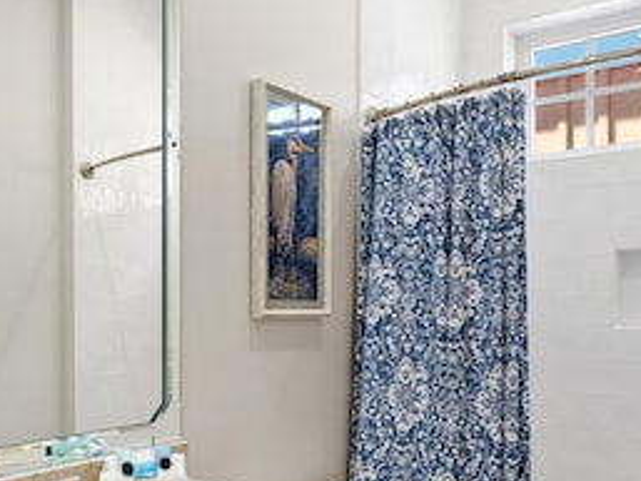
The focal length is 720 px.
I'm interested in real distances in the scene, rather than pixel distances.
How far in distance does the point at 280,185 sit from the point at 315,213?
0.18 meters

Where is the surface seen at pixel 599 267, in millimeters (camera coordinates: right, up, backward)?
(1018, -115, -2736)

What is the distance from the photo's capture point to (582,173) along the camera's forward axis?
2.82m

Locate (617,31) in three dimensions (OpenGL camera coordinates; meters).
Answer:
(1.12, 0.78, -2.95)

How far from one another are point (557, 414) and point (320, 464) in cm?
110

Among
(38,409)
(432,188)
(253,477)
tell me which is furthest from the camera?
(432,188)

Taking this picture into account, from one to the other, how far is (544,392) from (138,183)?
1904 millimetres

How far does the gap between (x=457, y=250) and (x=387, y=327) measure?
32cm

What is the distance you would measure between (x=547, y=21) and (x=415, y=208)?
124 cm

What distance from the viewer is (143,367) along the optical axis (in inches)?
61.3

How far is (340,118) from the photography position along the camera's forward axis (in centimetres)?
236

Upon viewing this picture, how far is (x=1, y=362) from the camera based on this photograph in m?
1.27

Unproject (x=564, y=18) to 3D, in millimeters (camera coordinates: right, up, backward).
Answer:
(934, 840, -2994)

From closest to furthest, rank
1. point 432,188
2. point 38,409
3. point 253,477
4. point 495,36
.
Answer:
point 38,409 < point 253,477 < point 432,188 < point 495,36

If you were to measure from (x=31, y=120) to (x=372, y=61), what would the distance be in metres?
1.41

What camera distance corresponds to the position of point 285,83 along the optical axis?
6.85ft

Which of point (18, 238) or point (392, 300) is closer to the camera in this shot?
point (18, 238)

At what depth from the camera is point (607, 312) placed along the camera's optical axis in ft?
8.87

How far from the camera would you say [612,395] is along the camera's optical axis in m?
2.67

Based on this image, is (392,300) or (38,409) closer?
(38,409)

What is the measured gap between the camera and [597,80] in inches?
115

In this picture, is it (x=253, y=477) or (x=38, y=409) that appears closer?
(x=38, y=409)

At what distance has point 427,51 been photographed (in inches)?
114
